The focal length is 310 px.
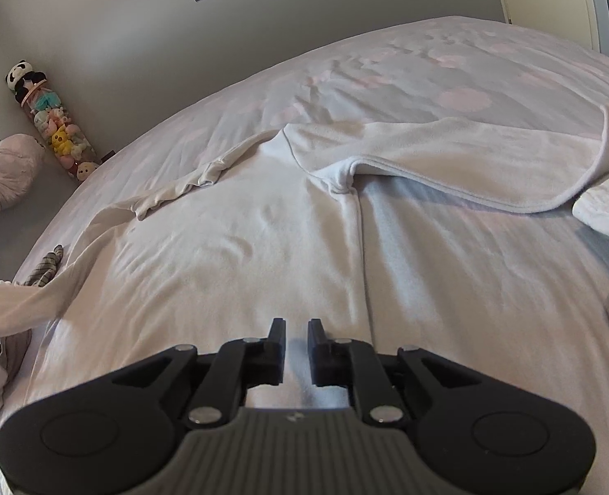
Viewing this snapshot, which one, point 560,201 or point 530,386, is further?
point 560,201

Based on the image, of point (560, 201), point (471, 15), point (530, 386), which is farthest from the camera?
point (471, 15)

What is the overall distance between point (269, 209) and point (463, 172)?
17.7 centimetres

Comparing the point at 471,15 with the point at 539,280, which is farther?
the point at 471,15

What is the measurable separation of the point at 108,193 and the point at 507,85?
80.0 cm

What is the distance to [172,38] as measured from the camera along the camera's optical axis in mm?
1404

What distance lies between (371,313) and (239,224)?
166 mm

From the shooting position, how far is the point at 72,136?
1.588 metres

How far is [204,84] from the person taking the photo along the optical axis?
1.632 m

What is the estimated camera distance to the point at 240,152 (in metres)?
0.396

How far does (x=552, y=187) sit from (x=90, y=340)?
44.7 cm

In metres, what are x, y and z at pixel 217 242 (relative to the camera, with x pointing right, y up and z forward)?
(-0.083, 0.005, 0.286)

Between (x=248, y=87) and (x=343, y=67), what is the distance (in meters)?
0.334

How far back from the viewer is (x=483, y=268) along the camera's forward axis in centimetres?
16.3

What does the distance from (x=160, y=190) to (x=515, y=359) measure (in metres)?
0.456

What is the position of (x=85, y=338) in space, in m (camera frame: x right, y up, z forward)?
(-0.240, -0.099, 0.265)

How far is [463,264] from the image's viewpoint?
171 millimetres

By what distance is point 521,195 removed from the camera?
0.185 m

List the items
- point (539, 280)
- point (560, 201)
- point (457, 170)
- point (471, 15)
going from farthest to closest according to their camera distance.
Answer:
1. point (471, 15)
2. point (457, 170)
3. point (560, 201)
4. point (539, 280)

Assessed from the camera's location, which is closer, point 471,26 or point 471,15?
point 471,26

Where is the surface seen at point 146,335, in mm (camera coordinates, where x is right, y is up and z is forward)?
(-135, -75, 232)

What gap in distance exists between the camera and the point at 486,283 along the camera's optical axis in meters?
0.155

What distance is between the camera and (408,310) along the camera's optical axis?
0.165m
